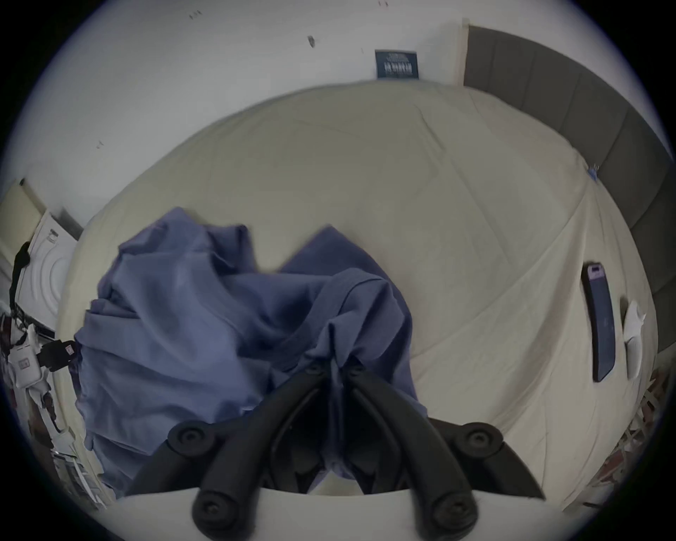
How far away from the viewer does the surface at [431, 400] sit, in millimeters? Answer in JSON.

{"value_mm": 109}

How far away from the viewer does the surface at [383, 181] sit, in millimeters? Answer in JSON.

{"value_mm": 196}

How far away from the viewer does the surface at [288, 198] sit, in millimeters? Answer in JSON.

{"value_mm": 203}

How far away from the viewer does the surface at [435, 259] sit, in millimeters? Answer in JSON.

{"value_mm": 152}

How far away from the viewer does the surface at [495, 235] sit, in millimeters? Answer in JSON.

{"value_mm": 153}

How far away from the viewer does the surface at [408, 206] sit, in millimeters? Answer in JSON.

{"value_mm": 177}

